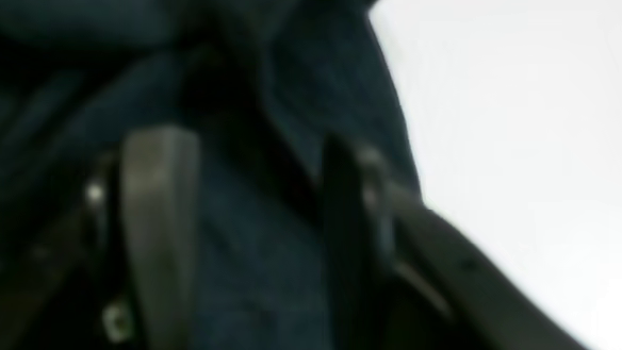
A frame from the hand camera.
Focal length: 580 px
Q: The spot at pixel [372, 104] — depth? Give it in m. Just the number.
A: 0.162
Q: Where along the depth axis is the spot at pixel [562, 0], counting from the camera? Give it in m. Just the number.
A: 0.200
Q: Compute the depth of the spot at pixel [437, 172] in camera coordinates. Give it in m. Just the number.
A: 0.184
